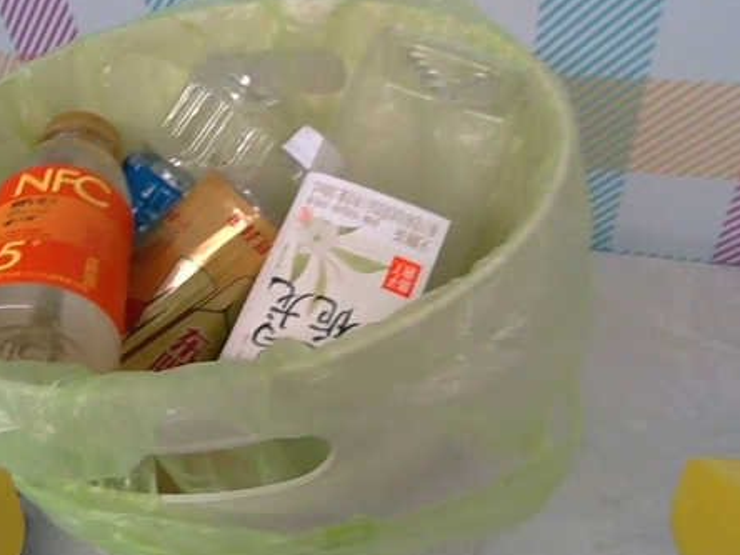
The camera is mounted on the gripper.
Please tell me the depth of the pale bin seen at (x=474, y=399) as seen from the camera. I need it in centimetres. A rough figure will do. Looks like 18 centimetres.
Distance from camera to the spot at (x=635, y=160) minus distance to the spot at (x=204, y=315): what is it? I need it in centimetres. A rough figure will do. Depth difference is 29 centimetres.
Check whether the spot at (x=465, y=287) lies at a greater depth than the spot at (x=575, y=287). no
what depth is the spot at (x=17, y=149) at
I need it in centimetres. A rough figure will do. About 31 centimetres.
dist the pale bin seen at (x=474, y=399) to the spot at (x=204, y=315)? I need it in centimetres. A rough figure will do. They're about 14 centimetres apart.
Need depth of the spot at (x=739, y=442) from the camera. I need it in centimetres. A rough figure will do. 47 centimetres or so.
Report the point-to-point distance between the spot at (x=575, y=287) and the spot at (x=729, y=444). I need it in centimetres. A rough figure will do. 35 centimetres
